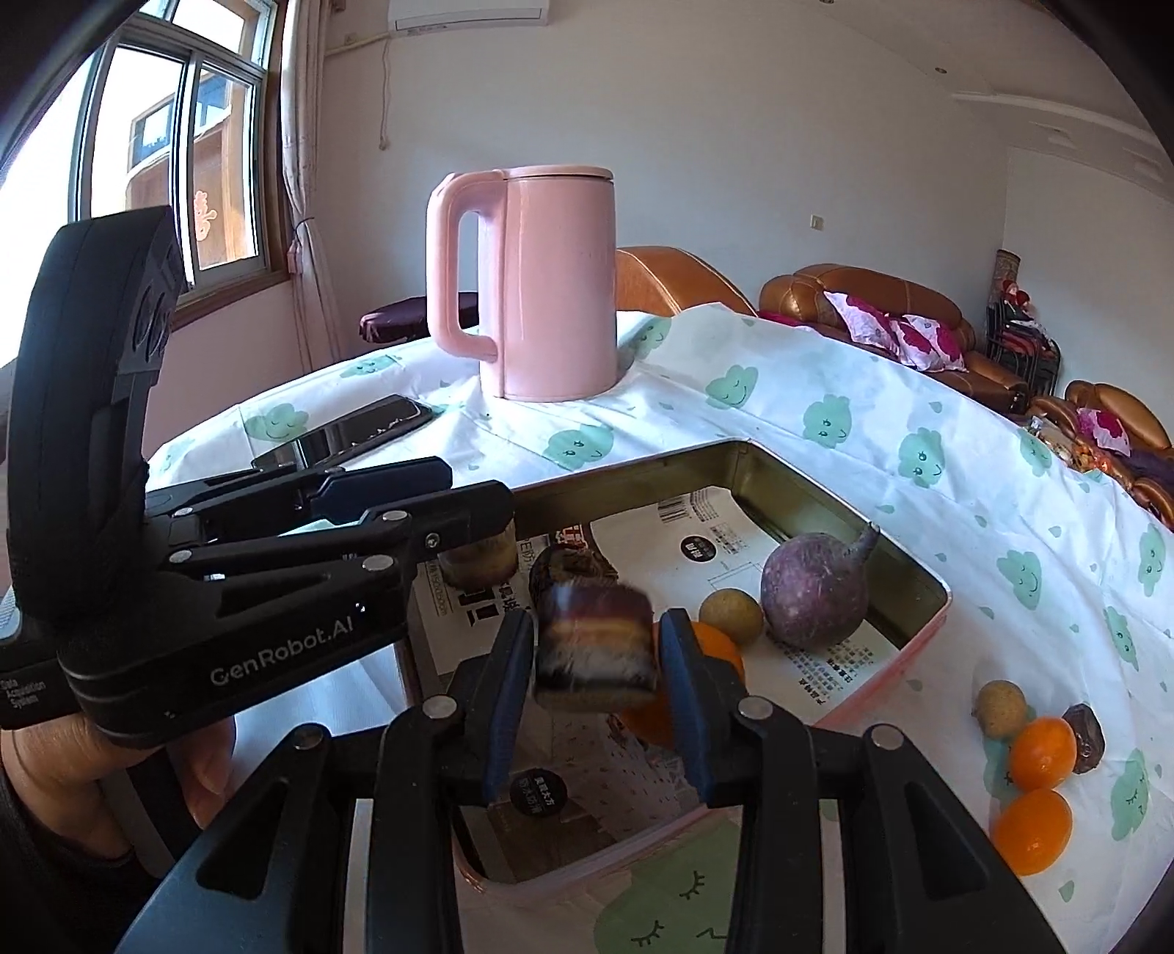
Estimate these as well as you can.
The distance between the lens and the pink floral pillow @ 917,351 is 198.7 cm.
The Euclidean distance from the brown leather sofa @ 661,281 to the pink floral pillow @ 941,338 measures 232.8 cm.
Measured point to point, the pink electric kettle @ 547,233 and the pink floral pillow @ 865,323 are 233.4 cm apart.
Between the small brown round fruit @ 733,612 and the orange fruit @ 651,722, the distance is 6.1 cm.
